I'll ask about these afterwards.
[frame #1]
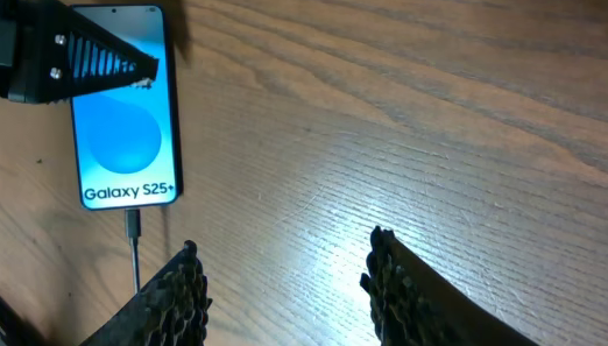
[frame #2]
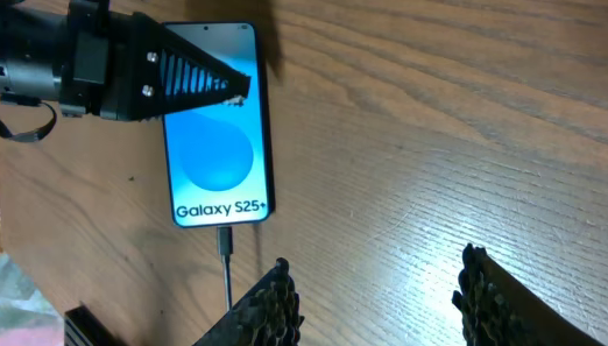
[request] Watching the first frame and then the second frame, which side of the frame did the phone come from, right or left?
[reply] left
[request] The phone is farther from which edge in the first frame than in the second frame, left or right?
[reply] right
